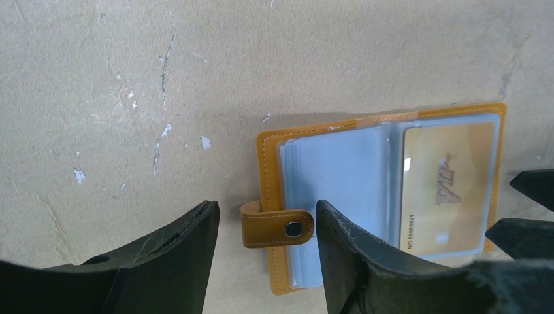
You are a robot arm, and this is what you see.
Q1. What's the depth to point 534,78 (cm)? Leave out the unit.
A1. 17.6

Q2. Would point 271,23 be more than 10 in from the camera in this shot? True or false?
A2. False.

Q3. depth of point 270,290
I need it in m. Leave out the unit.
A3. 0.189

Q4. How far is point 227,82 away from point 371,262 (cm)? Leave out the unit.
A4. 11.7

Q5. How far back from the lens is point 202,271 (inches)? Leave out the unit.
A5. 4.5

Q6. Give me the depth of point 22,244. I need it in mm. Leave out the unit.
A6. 158

